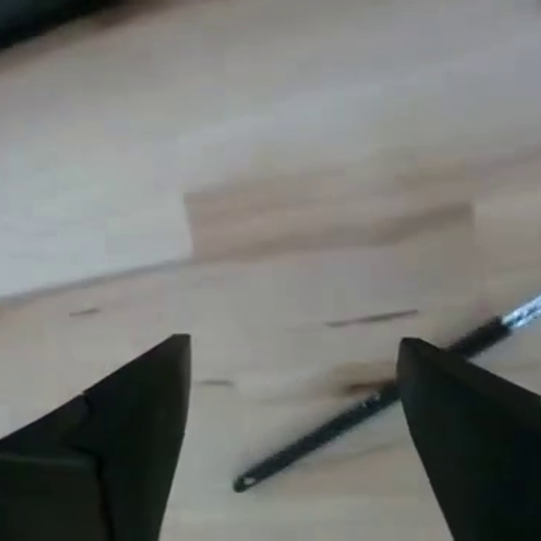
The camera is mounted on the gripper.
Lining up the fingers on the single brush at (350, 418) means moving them 2.3 cm to the right and 4.6 cm down.
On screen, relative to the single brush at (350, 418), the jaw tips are higher.
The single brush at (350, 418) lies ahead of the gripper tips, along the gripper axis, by 3.9 cm.
